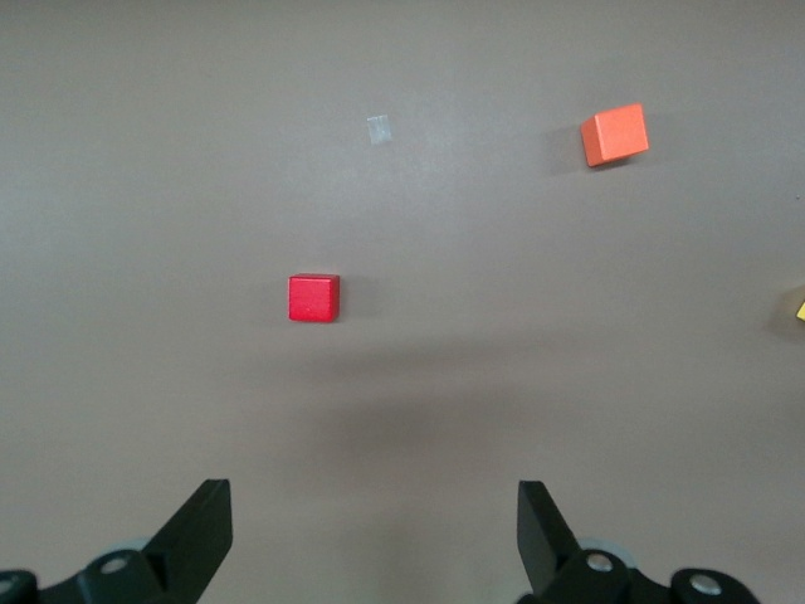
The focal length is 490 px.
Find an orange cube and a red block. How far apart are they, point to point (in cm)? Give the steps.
Orange cube: at (614, 134), depth ≈ 50.9 cm
Red block: at (312, 297), depth ≈ 53.5 cm
Difference in the image plane ≈ 36.4 cm
Depth difference = 53.5 − 50.9 = 2.6 cm
Distance = √(difference in the image plane² + depth difference²) = √(36.4² + 2.6²) = 36.5 cm
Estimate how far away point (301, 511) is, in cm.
62.5
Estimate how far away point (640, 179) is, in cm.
55.5
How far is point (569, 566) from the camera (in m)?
0.106
